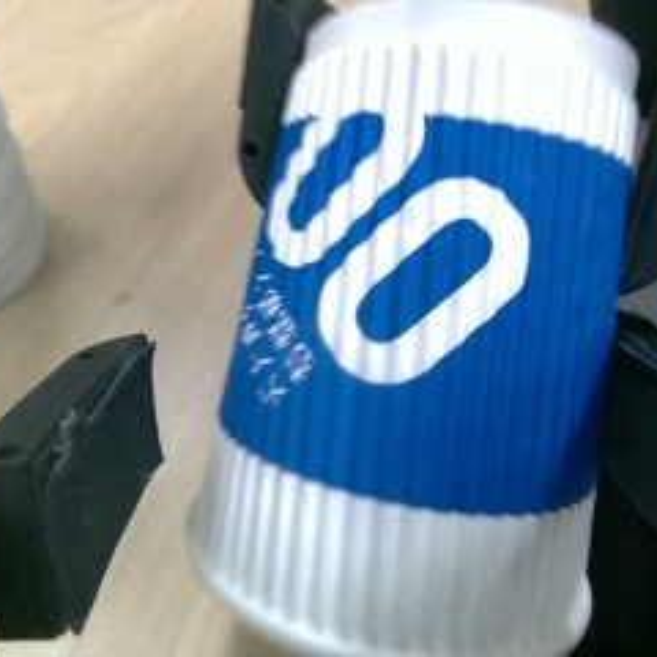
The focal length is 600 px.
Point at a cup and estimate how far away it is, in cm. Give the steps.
Position in the image: (392, 510)
Edges: (245, 312), (610, 346)
Apparent span = sqrt((610 - 245)^2 + (346 - 312)^2) = 367 px
Physical span: about 5.4 cm
Depth = focal length * physical span / apparent span = 600 * 5.4 / 367 = 8.8 cm
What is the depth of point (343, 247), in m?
0.084
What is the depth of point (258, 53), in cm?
10.8
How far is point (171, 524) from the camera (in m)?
0.156
